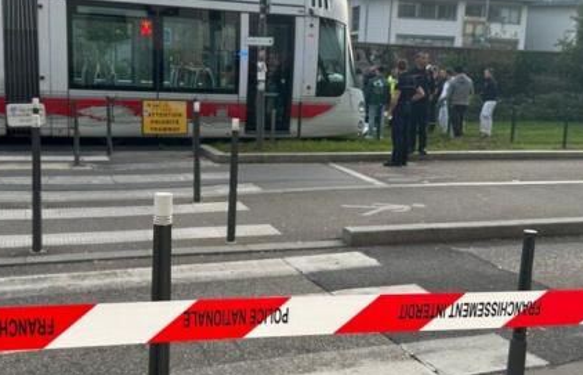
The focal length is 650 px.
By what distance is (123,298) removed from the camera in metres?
5.43

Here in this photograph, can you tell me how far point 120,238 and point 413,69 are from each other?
715cm

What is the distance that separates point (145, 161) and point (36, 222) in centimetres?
588

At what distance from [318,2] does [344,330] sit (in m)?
12.5

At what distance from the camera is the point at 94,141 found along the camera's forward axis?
46.6ft

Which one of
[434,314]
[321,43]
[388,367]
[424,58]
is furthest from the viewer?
[321,43]

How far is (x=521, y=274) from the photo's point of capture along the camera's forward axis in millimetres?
3188

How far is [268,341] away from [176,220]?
3.58 m

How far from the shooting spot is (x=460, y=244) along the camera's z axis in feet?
24.6

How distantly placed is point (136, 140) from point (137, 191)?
5.04 meters

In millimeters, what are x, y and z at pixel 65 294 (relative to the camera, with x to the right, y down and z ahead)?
(-1883, 883, 5453)

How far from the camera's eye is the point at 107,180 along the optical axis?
34.2ft

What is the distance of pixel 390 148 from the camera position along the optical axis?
13.9 metres

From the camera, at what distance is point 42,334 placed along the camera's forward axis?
2539 mm

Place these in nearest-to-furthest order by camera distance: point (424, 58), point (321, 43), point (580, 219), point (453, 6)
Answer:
point (580, 219)
point (424, 58)
point (321, 43)
point (453, 6)

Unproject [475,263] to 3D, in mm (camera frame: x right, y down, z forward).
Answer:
(1874, 765, 6803)

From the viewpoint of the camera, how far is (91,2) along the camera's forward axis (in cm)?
1283

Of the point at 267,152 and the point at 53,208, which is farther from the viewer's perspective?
the point at 267,152

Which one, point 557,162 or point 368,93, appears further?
point 368,93

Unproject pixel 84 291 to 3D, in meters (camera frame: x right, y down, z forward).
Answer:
(-1.74, 0.87, 5.53)

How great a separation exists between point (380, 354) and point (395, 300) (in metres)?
1.71

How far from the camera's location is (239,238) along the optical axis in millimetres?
7381

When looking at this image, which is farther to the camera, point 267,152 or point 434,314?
point 267,152
